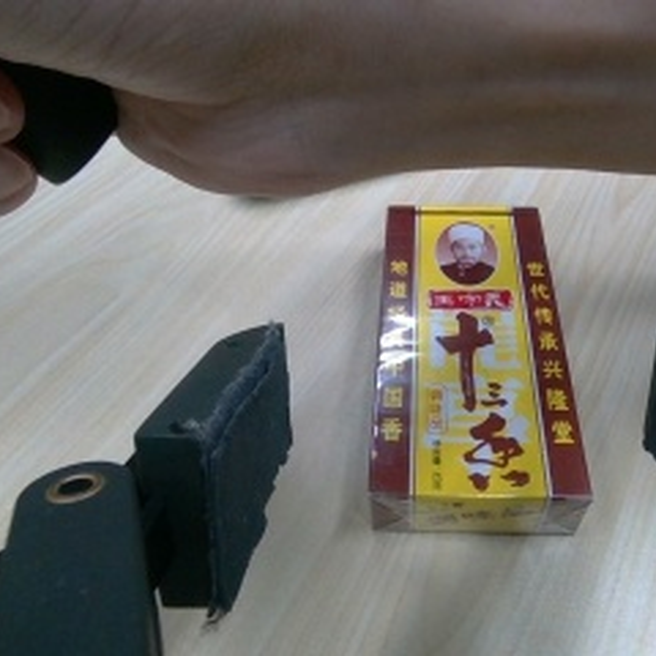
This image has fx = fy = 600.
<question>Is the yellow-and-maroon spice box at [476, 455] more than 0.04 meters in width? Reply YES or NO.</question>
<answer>YES.</answer>
